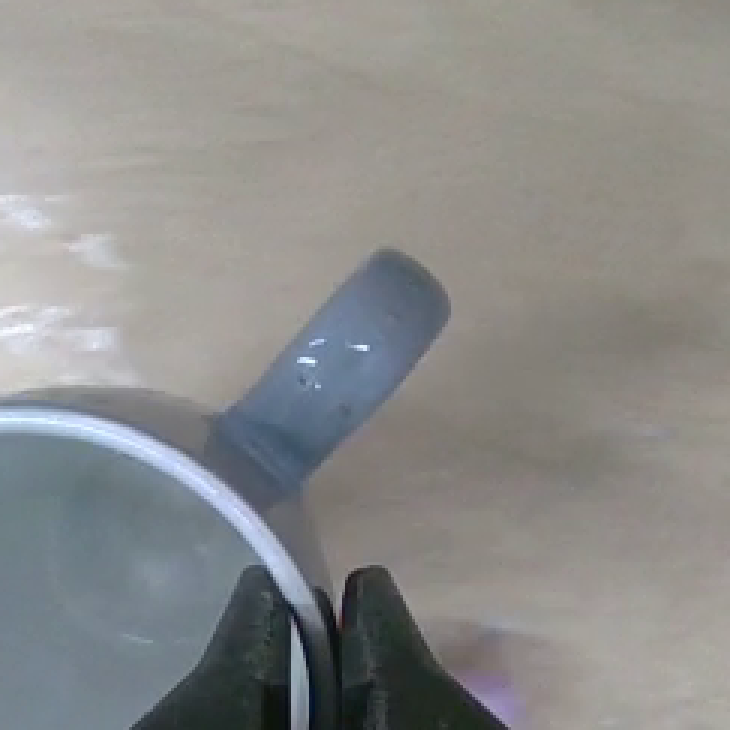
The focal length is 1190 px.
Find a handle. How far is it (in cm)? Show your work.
Position in the image: (386, 313)
Endpoints: (302, 330), (377, 404)
Size in pixels = sqrt((377 - 302)**2 + (404 - 330)**2) = 105 px
Actual size ~ 1.3 cm
Distance = focal length * actual size / size in pixels = 1190 * 1.3 / 105 = 14.7 cm
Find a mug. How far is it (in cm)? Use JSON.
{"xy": [13, 569], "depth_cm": 16.4}
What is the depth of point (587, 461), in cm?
23.2
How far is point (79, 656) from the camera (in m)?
0.173
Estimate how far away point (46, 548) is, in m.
0.168
